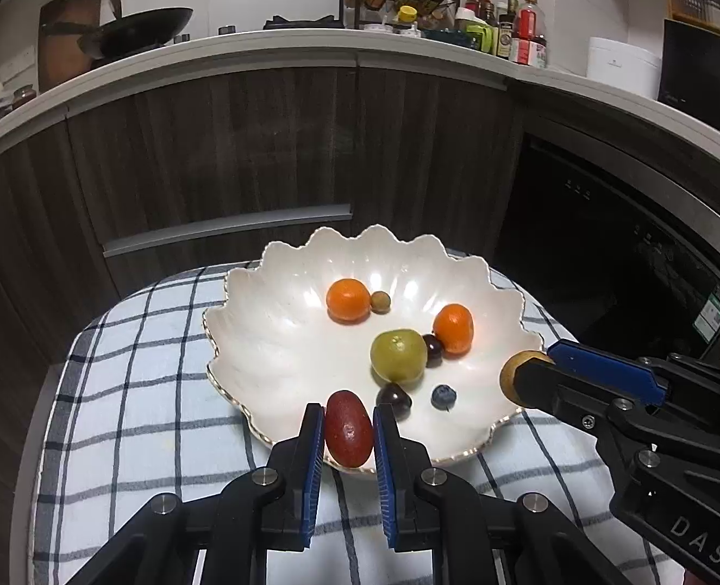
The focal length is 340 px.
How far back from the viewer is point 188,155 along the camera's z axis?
55.3 cm

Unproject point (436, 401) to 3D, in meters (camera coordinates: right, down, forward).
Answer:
(0.064, 0.090, 0.262)

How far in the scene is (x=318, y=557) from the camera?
168 millimetres

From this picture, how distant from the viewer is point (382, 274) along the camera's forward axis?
0.380m

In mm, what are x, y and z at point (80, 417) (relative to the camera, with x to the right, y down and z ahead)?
(-267, 110, 218)

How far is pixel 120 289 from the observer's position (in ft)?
2.162

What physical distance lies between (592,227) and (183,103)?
80.7 cm

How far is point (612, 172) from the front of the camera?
0.454 metres

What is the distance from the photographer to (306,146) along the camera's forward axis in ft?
2.034

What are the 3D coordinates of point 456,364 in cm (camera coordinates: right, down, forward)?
(9.2, 6.7, 30.3)

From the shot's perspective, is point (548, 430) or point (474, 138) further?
point (474, 138)

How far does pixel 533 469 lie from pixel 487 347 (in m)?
0.123

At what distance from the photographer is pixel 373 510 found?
0.652ft

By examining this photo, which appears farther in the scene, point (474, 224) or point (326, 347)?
point (474, 224)

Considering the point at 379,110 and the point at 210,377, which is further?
the point at 379,110

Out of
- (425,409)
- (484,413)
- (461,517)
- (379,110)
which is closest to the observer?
(461,517)

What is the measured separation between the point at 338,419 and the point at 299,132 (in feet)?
2.016

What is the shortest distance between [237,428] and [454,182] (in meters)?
0.717

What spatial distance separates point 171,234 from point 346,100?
0.458 meters

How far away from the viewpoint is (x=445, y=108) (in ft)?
2.082

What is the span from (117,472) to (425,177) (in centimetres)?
76.4

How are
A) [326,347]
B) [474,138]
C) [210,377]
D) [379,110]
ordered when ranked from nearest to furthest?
[210,377], [326,347], [379,110], [474,138]

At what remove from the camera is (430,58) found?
1.814 ft
